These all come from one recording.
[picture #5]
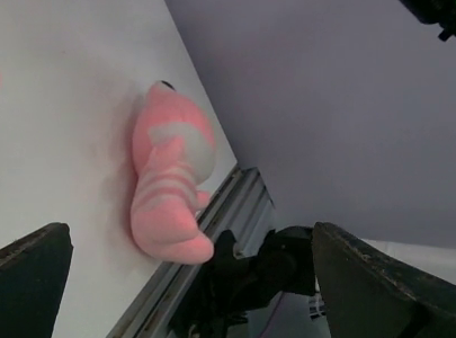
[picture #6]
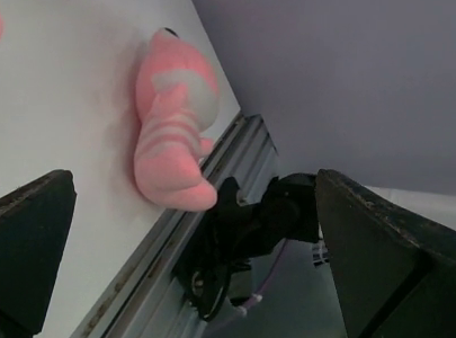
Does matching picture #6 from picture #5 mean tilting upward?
no

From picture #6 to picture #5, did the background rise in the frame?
no

